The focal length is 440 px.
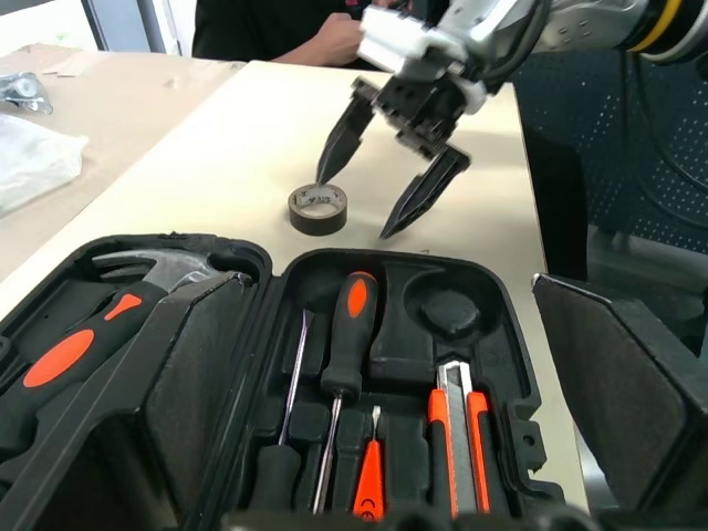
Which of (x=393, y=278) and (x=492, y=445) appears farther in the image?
(x=393, y=278)

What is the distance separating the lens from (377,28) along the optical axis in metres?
0.25

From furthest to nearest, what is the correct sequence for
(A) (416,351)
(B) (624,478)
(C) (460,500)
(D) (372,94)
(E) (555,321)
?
1. (D) (372,94)
2. (A) (416,351)
3. (C) (460,500)
4. (E) (555,321)
5. (B) (624,478)

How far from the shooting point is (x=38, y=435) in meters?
0.19

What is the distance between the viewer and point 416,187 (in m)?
0.30

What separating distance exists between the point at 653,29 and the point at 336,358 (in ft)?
1.02

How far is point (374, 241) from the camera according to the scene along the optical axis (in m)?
0.33

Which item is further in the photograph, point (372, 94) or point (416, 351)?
point (372, 94)

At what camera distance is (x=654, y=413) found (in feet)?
0.21

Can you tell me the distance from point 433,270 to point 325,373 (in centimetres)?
10.0

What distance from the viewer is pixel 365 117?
33.8 cm

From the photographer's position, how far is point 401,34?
248 mm

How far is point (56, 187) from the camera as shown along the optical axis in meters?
0.37

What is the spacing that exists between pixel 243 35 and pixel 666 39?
0.73 meters

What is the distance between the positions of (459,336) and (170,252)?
19.1 centimetres

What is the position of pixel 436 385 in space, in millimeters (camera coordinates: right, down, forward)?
(42, 62, 227)

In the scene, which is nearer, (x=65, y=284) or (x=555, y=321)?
(x=555, y=321)

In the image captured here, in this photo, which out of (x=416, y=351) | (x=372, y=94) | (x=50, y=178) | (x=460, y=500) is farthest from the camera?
(x=50, y=178)

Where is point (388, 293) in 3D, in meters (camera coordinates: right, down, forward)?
(0.021, 0.016, 0.263)

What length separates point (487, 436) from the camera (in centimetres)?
20.3

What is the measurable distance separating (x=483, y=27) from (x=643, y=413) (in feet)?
0.83

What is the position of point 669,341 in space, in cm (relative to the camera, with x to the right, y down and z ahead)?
(4.8, 1.1, 6.6)

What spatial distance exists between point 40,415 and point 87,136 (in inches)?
13.11
